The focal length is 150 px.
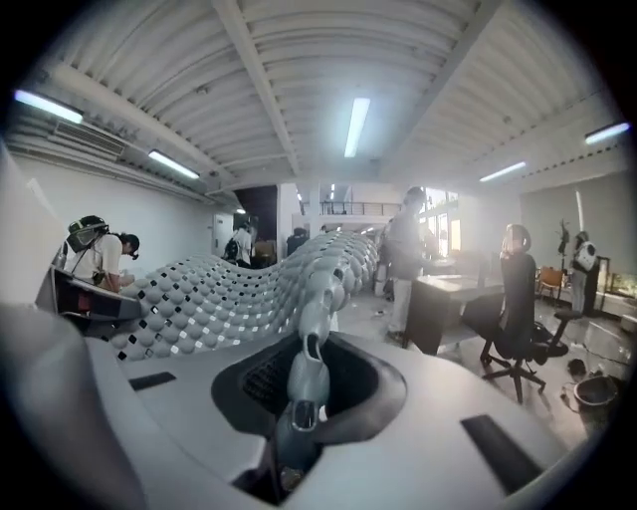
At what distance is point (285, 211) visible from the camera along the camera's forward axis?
386.2 cm

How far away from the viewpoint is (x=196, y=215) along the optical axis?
368.3 centimetres

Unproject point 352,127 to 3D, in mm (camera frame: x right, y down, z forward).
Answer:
(467, -1633, 1501)

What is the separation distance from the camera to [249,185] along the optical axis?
340.5 cm

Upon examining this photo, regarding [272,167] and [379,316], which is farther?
[272,167]

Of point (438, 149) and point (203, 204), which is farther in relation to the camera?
point (203, 204)

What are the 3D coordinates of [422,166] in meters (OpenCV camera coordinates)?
(2.355, -2.015, 2.586)

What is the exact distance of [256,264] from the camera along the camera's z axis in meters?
3.309

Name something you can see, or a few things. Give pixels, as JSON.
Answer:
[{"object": "mat", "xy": [249, 283]}]

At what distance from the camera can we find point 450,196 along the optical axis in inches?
174.31

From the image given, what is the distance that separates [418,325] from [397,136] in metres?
2.681

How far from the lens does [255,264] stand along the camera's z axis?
3.309 m

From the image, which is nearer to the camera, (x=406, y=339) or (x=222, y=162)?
(x=406, y=339)

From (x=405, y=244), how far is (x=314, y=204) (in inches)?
93.65

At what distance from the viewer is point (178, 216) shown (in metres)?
3.051

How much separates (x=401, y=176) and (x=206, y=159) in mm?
4205

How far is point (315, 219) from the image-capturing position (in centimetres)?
331.0

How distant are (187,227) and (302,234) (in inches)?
128.09
